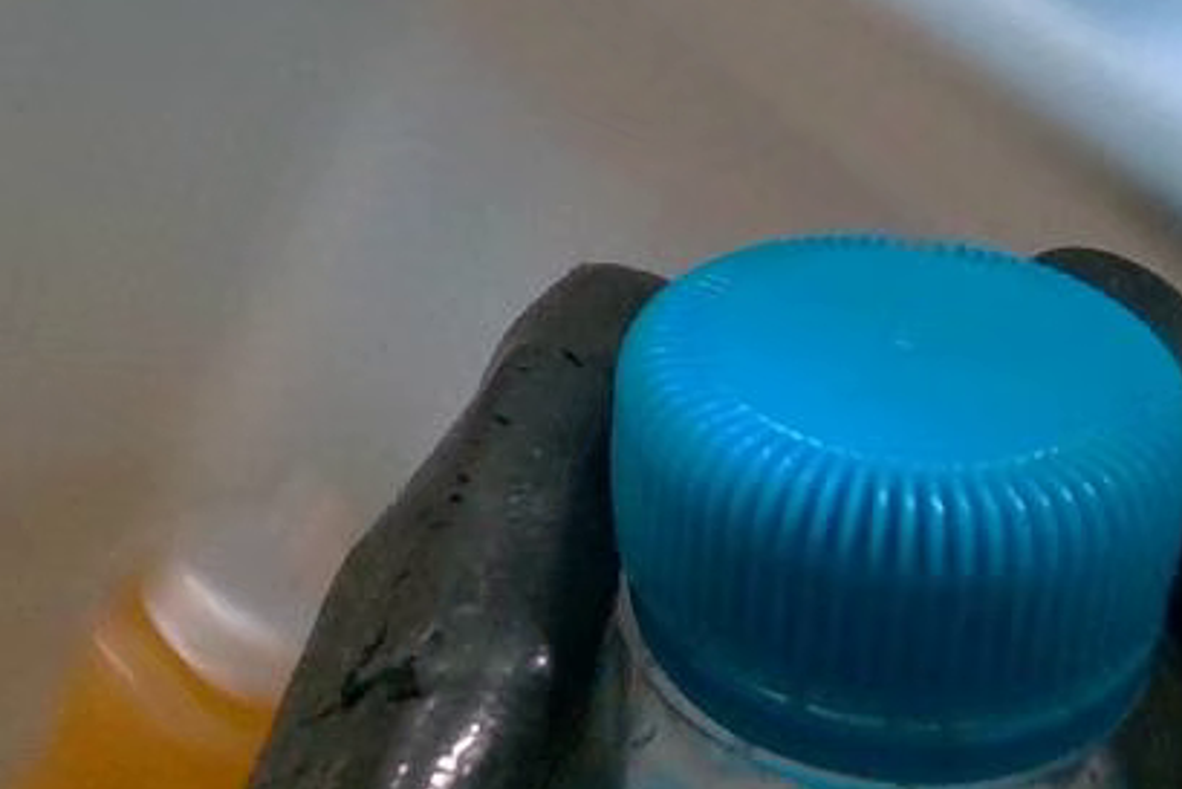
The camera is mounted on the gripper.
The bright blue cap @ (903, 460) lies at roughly 6cm from the camera.
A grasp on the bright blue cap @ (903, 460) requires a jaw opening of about 3cm.
